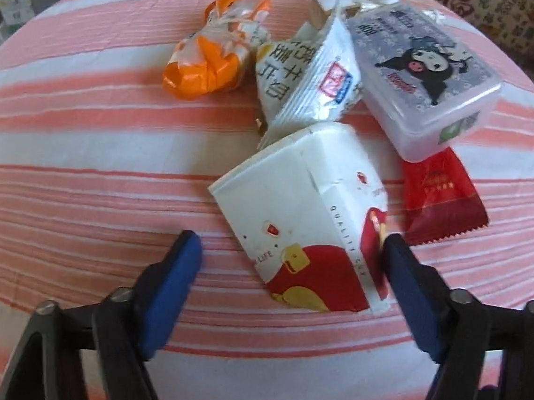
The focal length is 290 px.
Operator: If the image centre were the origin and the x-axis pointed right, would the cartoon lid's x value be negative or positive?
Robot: positive
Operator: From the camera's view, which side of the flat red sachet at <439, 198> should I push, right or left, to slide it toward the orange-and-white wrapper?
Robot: right
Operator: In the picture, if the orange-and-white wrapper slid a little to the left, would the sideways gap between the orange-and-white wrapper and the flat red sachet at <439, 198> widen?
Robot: yes
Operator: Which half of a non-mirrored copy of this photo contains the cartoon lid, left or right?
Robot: right
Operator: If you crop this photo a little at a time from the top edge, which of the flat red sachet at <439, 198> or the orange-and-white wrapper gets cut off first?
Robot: the orange-and-white wrapper
